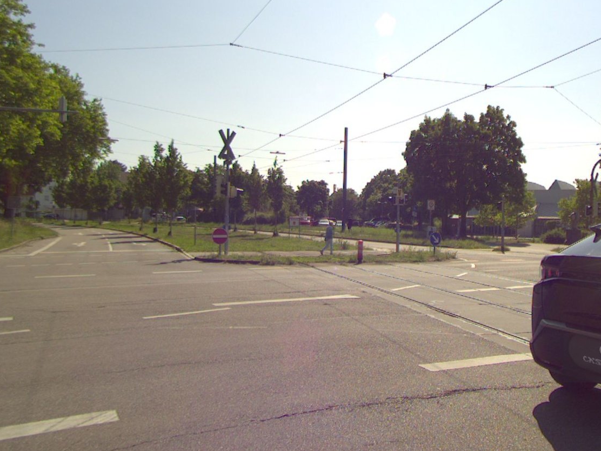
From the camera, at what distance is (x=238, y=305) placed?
28.2 feet

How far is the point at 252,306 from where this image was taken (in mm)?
8667

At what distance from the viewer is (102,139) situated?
188ft

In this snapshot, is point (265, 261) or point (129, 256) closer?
point (265, 261)

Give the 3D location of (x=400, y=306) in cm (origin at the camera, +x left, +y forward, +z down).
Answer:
(-167, 876, 130)

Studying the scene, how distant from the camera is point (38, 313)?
26.2ft

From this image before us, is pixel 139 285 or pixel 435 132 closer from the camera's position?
pixel 139 285

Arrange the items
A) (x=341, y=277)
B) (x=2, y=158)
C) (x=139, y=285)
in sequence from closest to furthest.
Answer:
(x=139, y=285)
(x=341, y=277)
(x=2, y=158)

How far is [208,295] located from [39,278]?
17.2 ft

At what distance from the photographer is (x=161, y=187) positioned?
130ft

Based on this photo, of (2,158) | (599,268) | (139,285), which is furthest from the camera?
(2,158)

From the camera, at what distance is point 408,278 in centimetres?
1302

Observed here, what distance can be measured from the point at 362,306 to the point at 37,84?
26844mm

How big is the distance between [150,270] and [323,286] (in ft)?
18.5

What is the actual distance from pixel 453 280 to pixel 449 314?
4791 mm

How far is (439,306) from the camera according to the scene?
29.4 feet

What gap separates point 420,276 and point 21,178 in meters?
55.4

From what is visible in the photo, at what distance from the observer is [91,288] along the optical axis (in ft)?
35.4

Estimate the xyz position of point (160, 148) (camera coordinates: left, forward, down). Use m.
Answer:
(11.90, 46.78, -6.35)

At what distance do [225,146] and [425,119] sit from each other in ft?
110

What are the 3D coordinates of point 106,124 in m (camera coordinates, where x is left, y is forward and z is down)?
(19.50, 55.85, -9.82)

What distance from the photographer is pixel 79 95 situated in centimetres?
5411

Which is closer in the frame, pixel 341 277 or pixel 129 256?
pixel 341 277
